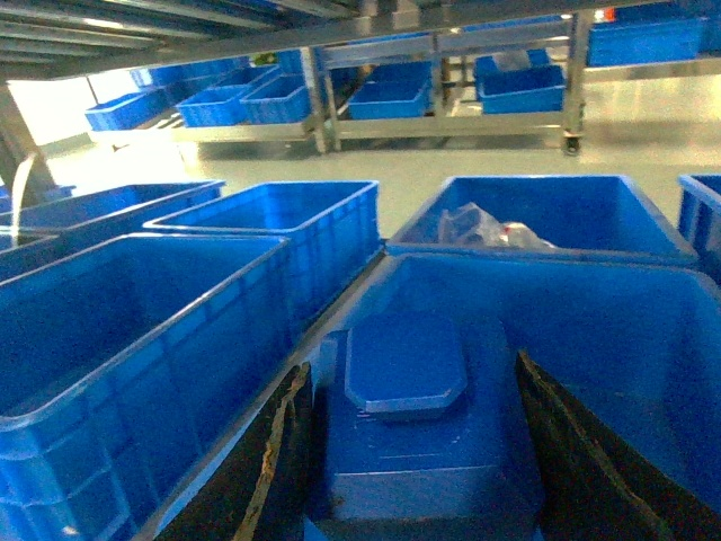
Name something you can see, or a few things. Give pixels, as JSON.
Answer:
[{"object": "bin", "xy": [631, 339]}]

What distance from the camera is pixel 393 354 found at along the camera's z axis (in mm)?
83

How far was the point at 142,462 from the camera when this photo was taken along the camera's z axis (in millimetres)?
397

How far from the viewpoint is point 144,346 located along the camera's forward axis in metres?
0.397

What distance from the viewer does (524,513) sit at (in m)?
0.075

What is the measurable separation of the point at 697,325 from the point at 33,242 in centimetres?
93.2

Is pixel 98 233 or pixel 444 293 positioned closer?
pixel 444 293

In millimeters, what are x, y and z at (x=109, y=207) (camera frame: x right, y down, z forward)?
(-715, -196, 1233)

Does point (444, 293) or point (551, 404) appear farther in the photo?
point (444, 293)

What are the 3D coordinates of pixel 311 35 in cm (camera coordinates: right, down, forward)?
(-11.5, -46.8, 86.5)

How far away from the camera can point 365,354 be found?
85mm

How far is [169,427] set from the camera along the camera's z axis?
429 millimetres

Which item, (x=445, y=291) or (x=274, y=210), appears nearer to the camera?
(x=445, y=291)

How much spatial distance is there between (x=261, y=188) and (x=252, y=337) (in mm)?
618

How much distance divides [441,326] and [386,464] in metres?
0.027

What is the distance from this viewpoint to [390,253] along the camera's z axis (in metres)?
0.587

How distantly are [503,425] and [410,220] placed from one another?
625 millimetres

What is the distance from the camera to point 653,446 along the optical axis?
44.1 cm
